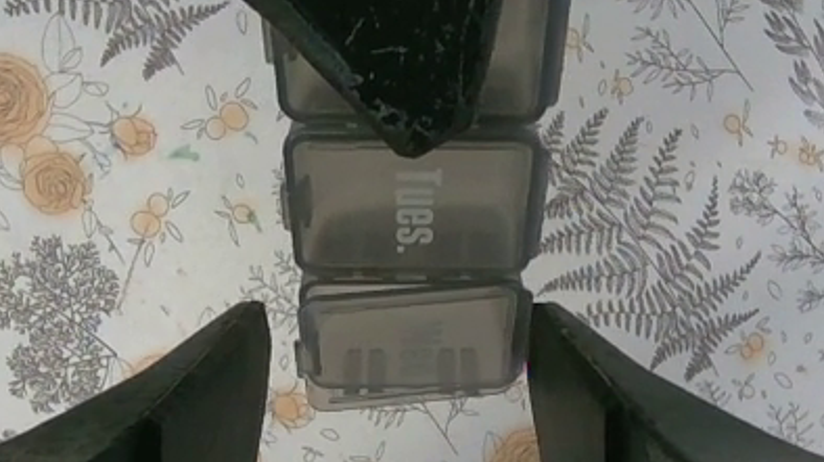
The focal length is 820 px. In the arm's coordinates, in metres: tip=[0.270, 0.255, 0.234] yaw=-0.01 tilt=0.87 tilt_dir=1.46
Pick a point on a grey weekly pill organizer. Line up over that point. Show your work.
Grey weekly pill organizer: at (373, 212)
Where the gripper would land: (391, 326)
Gap right in the image ≈ -0.004 m
Gap up in the image ≈ 0.021 m
Image right, in the arm's axes = (cos(yaw), sin(yaw)) = (cos(-0.01), sin(-0.01)) = (1.000, -0.010)
Image up, in the arm's axes = (-sin(yaw), cos(yaw)) = (0.010, 1.000)
Move = gap right × image right + gap up × image up = -0.004 × (1.000, -0.010) + 0.021 × (0.010, 1.000) = (-0.004, 0.021) m
New position = tip + move = (0.270, 0.255) + (-0.004, 0.021) = (0.266, 0.276) m
Distance to move = √((-0.004)² + 0.021²) = 0.021 m
Lined up to begin with (within 0.02 m)? 0.021 ≥ 0.02, so no
